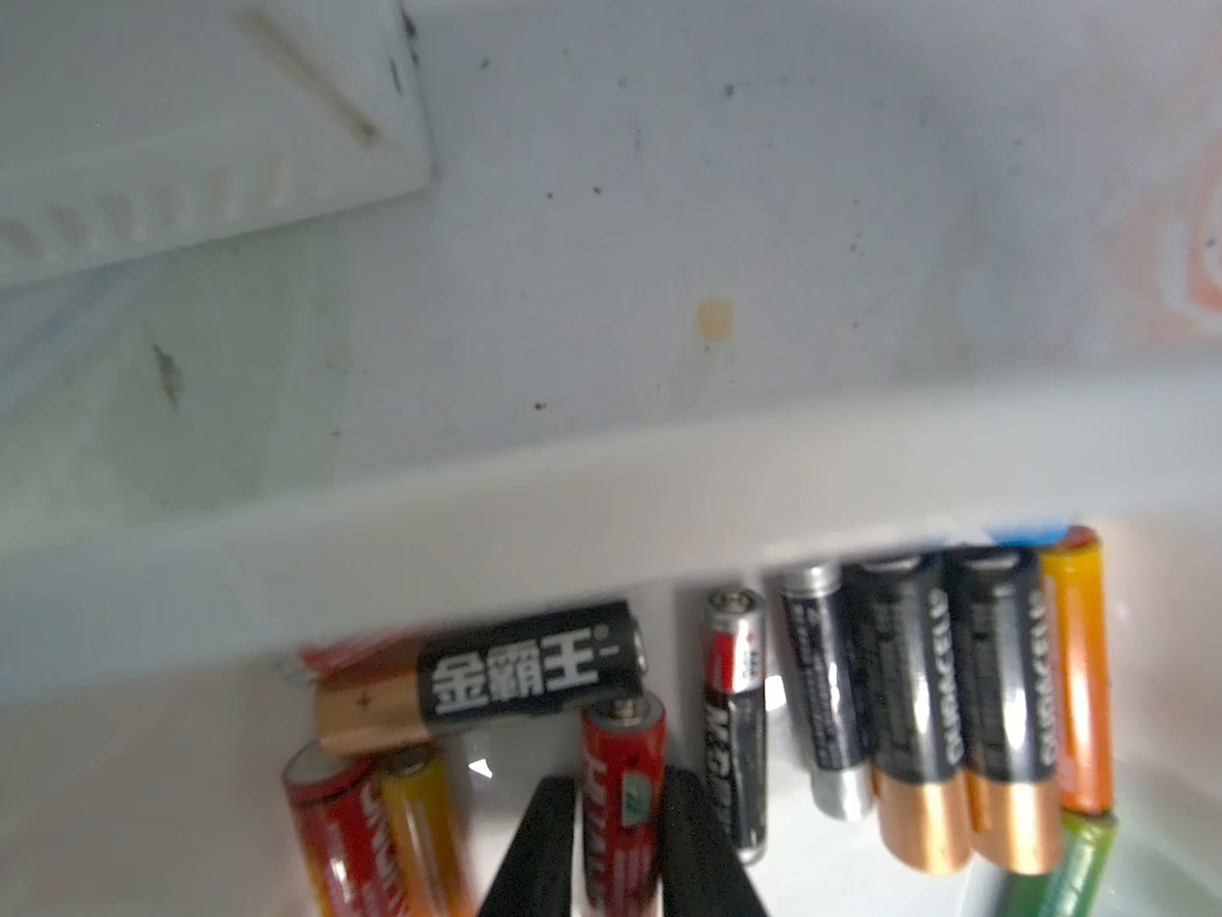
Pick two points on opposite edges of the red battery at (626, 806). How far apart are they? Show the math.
Actual size: about 1.1 cm
Edges: (582, 806), (658, 807)
Size in the image = sqrt((658 - 582)^2 + (807 - 806)^2) = 76 px
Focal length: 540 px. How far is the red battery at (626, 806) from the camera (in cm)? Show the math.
Distance = focal length * actual size / size in the image = 540 * 1.1 / 76 = 7.8 cm
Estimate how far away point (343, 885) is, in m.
0.08
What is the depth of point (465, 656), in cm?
8.1
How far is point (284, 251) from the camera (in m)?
0.08
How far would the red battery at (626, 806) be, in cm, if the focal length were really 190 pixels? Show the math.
Distance = focal length * actual size / size in the image = 190 * 1.1 / 76 = 2.8 cm
